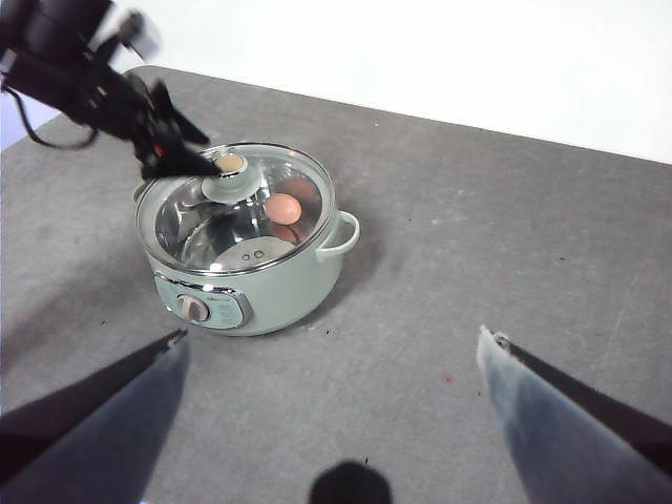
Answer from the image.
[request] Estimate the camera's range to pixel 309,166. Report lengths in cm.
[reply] 62.0 centimeters from the camera.
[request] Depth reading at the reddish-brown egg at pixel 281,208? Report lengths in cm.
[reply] The depth is 65.9 centimeters.
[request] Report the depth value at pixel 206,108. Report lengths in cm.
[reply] I'd estimate 97.0 centimeters.
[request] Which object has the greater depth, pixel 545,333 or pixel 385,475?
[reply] Pixel 545,333, by depth.
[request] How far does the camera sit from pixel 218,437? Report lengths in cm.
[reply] The camera is 51.6 centimeters from pixel 218,437.
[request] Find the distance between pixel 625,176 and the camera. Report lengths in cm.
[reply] About 76.6 centimeters from the camera.
